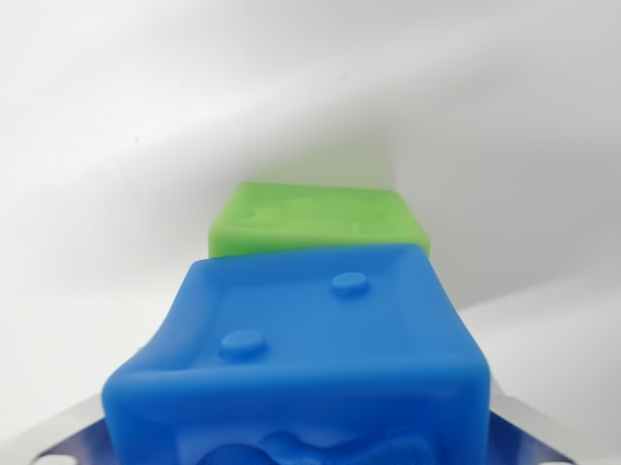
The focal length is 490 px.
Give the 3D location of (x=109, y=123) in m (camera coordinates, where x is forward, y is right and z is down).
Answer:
(0.160, -0.068, -0.036)

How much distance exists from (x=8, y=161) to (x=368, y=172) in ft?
0.392

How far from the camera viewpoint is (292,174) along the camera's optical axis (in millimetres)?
165

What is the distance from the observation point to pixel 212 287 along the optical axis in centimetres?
9.7

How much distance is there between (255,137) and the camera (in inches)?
6.33

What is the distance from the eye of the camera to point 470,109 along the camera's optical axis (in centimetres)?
15.8

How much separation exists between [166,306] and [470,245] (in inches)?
4.35

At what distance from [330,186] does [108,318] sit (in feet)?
0.311

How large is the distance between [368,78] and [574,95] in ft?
0.215

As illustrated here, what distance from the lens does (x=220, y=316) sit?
88mm

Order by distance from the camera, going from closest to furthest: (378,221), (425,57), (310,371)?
1. (310,371)
2. (378,221)
3. (425,57)

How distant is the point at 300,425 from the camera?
73mm

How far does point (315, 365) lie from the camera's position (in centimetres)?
7.2

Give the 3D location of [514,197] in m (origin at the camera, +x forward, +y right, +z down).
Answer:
(0.166, 0.066, -0.013)

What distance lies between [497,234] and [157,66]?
12.5 centimetres

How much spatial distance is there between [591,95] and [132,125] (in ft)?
0.482

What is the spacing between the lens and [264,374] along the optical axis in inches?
2.80

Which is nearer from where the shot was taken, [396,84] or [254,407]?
[254,407]

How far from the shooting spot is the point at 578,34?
0.496 feet

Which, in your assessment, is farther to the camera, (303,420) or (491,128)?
(491,128)

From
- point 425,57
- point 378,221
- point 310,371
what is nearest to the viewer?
point 310,371

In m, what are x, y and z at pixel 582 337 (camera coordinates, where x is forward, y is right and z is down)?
(0.182, 0.097, 0.038)
